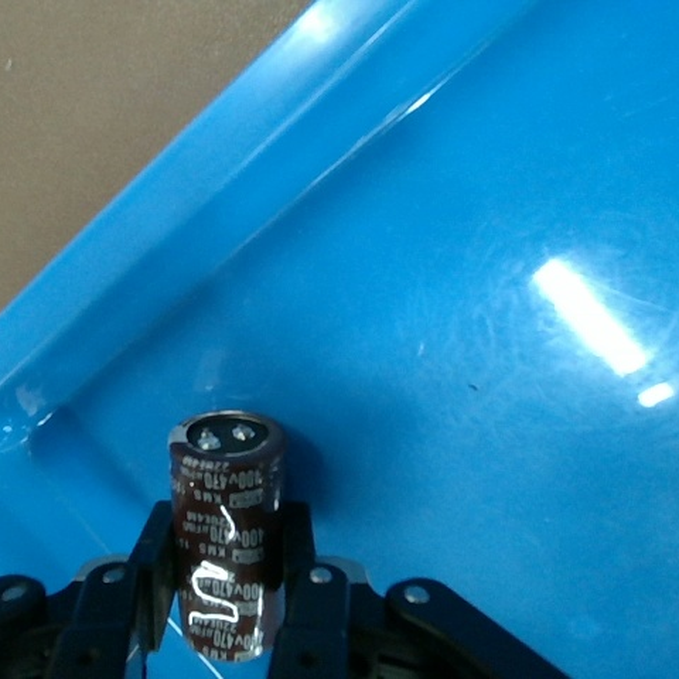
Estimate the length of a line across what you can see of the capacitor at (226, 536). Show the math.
Real size ≈ 2.7 cm
Edge pixels: (174, 536), (282, 536)
Apparent size = 282 − 174 = 108 px
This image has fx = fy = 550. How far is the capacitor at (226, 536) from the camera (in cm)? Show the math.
Distance = focal length × real size ÷ apparent size = 550 × 2.7 ÷ 108 = 13.8 cm
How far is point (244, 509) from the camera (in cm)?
13.3
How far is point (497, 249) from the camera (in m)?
0.129
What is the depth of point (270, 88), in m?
0.103
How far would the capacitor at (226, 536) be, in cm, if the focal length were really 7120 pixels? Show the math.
Distance = focal length × real size ÷ apparent size = 7120 × 2.7 ÷ 108 = 178.0 cm
